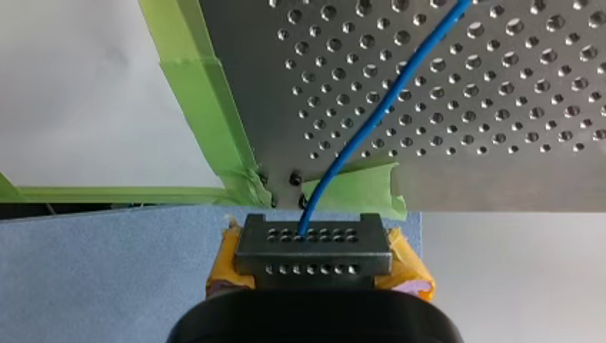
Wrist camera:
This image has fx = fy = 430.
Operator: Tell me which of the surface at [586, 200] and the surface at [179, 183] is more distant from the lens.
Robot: The surface at [179, 183].
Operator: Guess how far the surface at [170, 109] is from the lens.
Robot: About 33.0 centimetres.
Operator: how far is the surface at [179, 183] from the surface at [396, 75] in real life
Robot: About 22.7 centimetres.
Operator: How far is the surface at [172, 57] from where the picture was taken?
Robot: About 29.4 centimetres.
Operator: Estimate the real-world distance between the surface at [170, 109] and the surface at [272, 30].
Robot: About 11.1 centimetres.
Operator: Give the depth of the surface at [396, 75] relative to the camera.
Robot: About 27.4 centimetres.
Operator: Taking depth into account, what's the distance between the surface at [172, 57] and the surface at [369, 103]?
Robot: About 13.8 centimetres.
